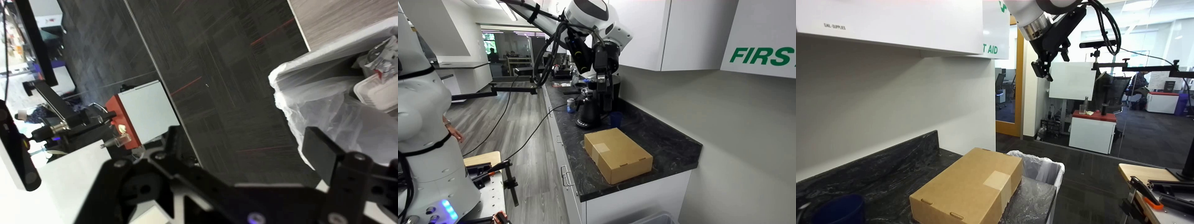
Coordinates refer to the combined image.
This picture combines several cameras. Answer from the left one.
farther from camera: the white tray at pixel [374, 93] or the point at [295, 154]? point at [295, 154]
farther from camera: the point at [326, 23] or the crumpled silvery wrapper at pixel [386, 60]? point at [326, 23]
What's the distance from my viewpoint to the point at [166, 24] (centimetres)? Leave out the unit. 230.5
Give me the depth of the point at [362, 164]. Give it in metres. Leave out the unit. 0.110
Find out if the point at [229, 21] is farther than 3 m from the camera No.
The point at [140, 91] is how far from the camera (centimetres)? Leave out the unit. 262.1
